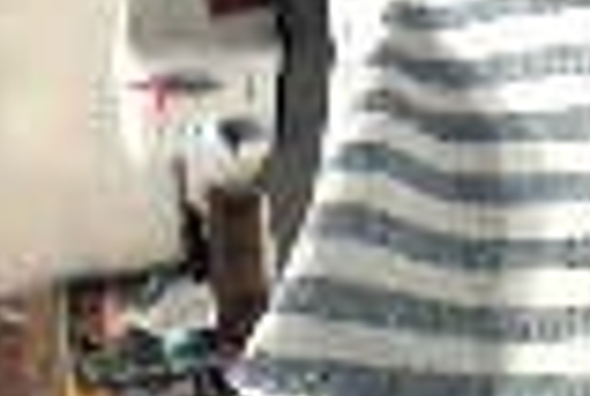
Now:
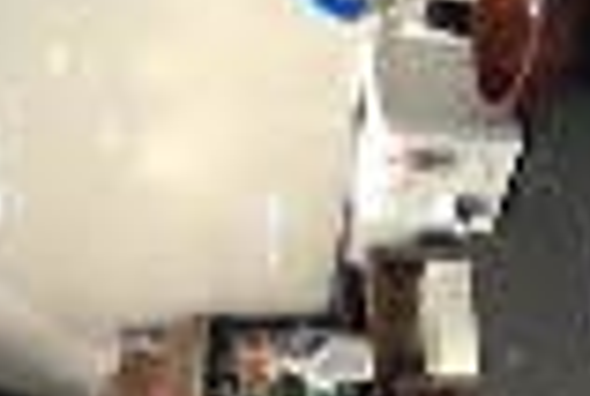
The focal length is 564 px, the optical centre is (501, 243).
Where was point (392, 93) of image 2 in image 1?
[140, 17]
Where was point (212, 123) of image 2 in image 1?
[16, 73]
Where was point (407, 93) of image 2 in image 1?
[154, 15]
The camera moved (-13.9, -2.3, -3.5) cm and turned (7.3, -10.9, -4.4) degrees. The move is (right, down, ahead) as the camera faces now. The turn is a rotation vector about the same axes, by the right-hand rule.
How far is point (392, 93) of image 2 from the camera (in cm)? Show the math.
Same point in image 1: (140, 17)
Lens distortion: too large to triangulate
Estimated depth ≈ 67.8 cm
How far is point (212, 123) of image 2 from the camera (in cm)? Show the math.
Same point in image 1: (16, 73)
Lens distortion: too large to triangulate
Estimated depth ≈ 111.0 cm
